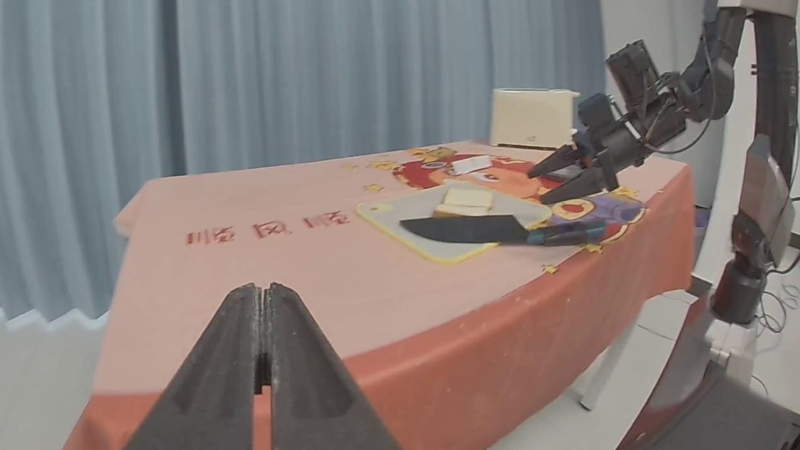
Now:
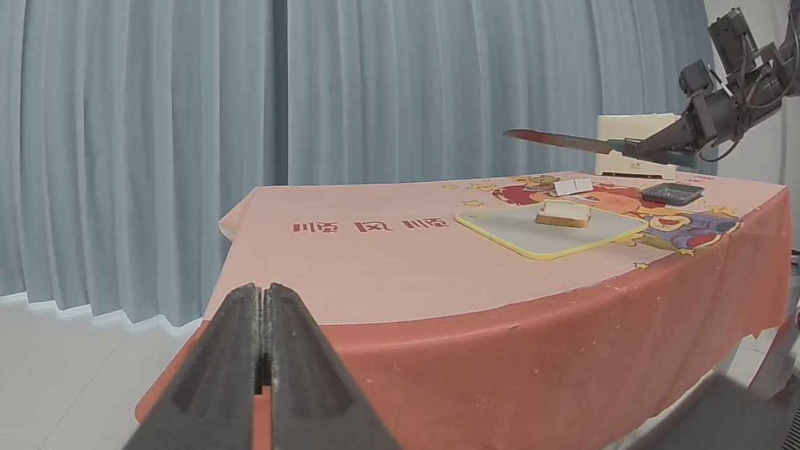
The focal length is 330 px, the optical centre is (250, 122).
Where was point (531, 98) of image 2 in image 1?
[425, 68]
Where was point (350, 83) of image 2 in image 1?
[244, 56]
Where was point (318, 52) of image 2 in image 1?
[211, 24]
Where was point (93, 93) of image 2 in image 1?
out of view
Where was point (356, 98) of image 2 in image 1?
[251, 70]
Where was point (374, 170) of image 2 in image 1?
[272, 142]
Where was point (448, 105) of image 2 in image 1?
[343, 76]
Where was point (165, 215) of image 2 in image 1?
[61, 208]
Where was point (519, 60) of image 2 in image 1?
[414, 30]
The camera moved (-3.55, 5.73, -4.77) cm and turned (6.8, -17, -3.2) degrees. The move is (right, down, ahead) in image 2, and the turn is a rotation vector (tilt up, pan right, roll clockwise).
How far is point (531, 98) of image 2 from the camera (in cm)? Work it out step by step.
Match in image 1: (425, 68)
Lens distortion: too large to triangulate
Depth by eye ≈ 113.5 cm
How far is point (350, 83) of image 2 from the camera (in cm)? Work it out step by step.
Match in image 1: (244, 56)
Lens distortion: small
With the camera's turn undone = (244, 56) rotated by (-6.8, 17, 3.2) degrees = (346, 97)
Parallax in y = 97 − 83 = 14 px
Pixels from centre = 97 − 122 = -25 px
Depth = (focal length × move down − pixels from centre × move ahead) ÷ parallax = (330 × 5.73 − (-25) × (-4.77)) ÷ 14 = (1890.9 − 119.25) ÷ 14 = 1771.65 ÷ 14 = 126.5 cm
